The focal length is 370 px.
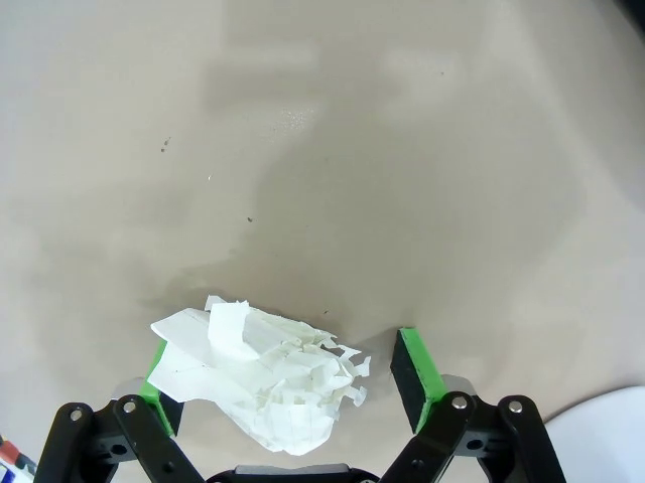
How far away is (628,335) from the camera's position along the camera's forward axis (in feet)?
0.469

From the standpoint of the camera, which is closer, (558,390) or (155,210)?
(155,210)

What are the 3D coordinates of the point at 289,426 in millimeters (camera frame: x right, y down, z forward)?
(-12, 61, 118)

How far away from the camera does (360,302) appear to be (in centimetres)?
13.2

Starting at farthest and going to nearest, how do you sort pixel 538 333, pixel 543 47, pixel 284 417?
pixel 538 333, pixel 284 417, pixel 543 47

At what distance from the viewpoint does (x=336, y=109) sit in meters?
0.101

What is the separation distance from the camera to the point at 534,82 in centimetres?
9.3

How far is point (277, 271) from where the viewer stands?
0.127m

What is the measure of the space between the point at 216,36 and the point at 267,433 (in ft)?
0.427

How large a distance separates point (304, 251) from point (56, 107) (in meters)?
0.105

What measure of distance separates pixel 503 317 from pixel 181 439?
0.595 feet

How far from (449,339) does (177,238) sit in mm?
112

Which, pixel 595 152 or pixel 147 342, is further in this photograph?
pixel 147 342

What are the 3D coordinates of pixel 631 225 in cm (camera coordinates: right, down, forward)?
(12.9, -1.1, 11.4)

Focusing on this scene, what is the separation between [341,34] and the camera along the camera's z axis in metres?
0.090

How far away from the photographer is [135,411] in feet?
0.277

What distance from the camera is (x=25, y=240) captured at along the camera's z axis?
4.87 inches

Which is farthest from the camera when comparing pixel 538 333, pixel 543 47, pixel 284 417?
pixel 538 333

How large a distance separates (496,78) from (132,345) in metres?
0.177

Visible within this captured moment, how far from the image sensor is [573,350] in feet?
0.478

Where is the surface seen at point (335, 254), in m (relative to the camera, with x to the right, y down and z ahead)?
(0.004, 0.001, 0.123)

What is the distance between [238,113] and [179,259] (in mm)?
56

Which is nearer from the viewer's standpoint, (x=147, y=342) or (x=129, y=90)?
(x=129, y=90)
